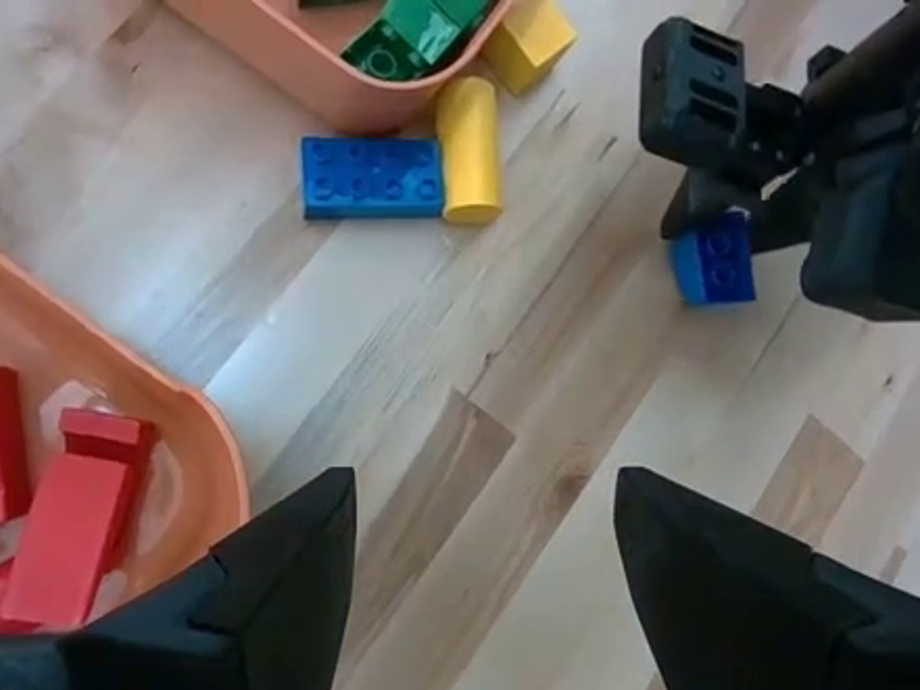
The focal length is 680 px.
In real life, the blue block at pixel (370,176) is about 62mm long.
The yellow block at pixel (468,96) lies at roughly 311mm from the camera.
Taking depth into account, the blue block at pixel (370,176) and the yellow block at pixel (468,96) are 59mm apart.
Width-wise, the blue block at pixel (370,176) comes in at 35mm.
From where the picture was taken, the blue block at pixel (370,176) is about 305mm away.
